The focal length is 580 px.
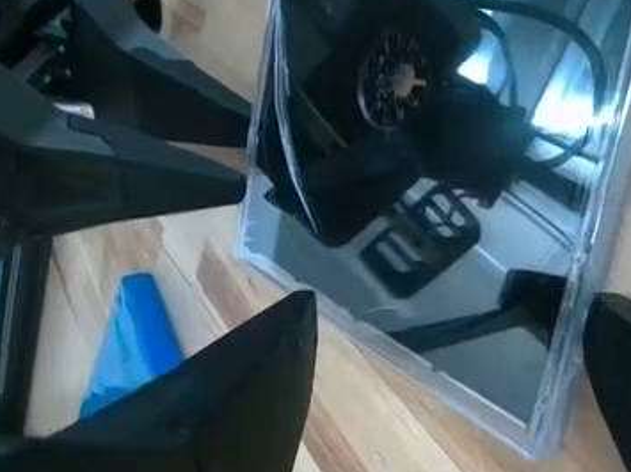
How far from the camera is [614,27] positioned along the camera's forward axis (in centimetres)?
8.4

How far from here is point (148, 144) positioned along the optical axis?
0.169 m

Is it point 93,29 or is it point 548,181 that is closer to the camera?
point 548,181

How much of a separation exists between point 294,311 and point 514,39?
0.203 feet

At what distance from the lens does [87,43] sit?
18.8 cm

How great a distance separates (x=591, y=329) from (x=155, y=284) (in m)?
0.212

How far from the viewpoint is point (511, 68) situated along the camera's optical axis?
0.100 metres

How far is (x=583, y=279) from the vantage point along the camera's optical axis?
0.090m

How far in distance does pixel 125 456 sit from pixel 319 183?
0.104 metres

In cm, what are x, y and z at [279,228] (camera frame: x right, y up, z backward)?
(-0.9, 0.2, -16.4)

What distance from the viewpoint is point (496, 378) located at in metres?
0.104

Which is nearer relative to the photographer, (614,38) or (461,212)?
(614,38)

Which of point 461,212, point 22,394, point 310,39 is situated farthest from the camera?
point 22,394

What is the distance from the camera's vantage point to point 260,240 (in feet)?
0.567

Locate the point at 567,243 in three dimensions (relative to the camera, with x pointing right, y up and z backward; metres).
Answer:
(0.043, -0.001, -0.092)

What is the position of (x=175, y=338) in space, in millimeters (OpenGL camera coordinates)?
(-58, -43, -255)

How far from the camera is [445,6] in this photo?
11.2 cm

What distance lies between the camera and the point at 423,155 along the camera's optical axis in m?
0.117

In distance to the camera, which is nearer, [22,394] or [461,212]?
[461,212]

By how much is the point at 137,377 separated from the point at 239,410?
0.656 ft

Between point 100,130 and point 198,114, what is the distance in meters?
0.033

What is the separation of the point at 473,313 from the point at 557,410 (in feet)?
0.075

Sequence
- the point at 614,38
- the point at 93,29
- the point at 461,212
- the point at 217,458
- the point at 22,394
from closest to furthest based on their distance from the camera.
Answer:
the point at 217,458, the point at 614,38, the point at 461,212, the point at 93,29, the point at 22,394
